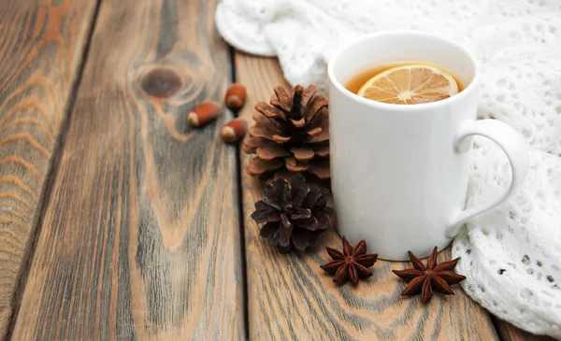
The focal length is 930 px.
Which is farther from the spot the photo was taken from, the mug rim or the large pine cone at pixel 290,134? -> the large pine cone
camera to the white ceramic mug distance pls
(in centimeters) -> approx. 49.0cm
Please give distance of the lemon slice at pixel 409,85 from the large pine cone at pixel 290,134. (in centimeters) -> approx. 9.6cm
Compare the depth of pixel 413,13 and the star anise at pixel 429,277; which is closer to the camera? -> the star anise at pixel 429,277
In the actual world, the star anise at pixel 429,277 is how far from the mug rim at pixel 404,106? (in centimeters) -> approx. 9.9cm
Distance from camera to pixel 73,109 minus distance to pixel 409,196: what is it? (in centimeters) -> approx. 17.7cm
In this picture, how far from the camera is the lemon slice? (in centimeters) -> approx. 51.7cm
